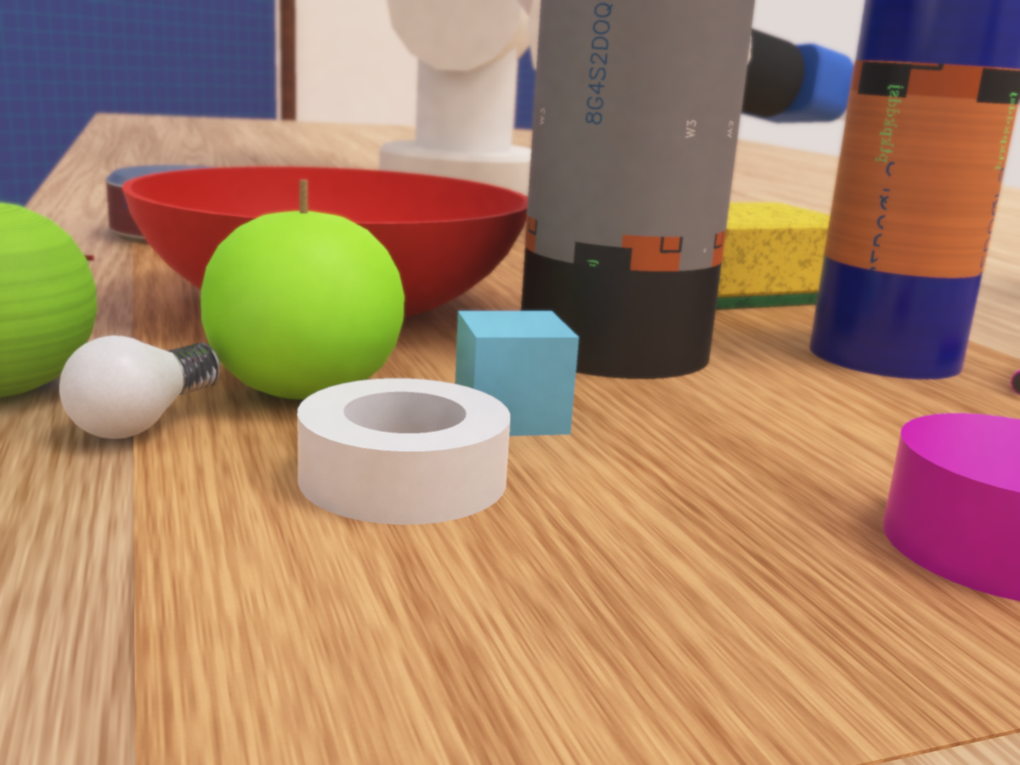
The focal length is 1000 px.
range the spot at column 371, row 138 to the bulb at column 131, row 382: 1063 mm
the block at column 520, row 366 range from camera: 293 mm
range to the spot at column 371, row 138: 1279 mm
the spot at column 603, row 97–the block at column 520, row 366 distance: 104 mm
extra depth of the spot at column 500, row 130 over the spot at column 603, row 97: 469 mm
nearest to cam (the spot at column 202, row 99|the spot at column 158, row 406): the spot at column 158, row 406
